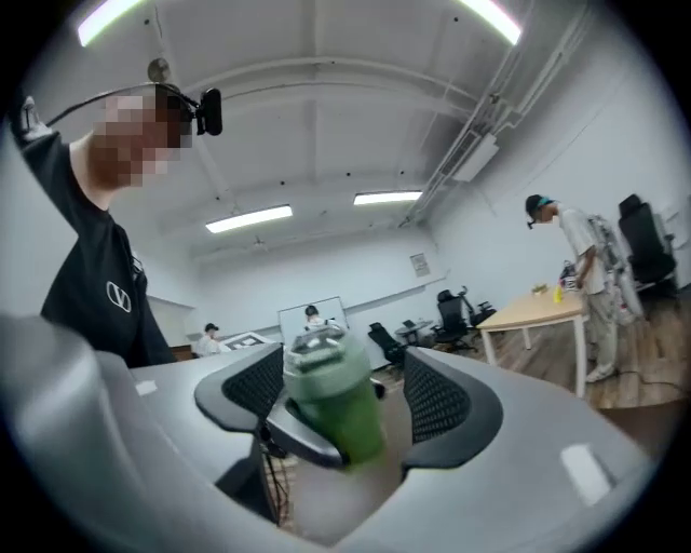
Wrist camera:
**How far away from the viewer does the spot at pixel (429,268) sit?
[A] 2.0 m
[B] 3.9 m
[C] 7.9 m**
B

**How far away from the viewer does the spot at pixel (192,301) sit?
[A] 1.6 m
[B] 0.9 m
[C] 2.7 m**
C

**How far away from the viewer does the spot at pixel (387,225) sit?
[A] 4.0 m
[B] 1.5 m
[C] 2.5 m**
A

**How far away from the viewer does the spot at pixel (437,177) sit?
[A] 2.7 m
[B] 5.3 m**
A

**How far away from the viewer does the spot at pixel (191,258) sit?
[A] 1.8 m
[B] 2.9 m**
B

